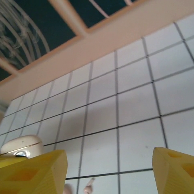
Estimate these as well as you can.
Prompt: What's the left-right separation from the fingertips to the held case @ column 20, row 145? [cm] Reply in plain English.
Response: The left/right gap between the gripper fingers and the held case @ column 20, row 145 measures 11 cm to the left.

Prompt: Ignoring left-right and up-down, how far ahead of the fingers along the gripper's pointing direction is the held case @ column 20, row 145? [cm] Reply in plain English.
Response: Moving straight along its axis, the tool tip reaches the level of the held case @ column 20, row 145 after 9 cm.

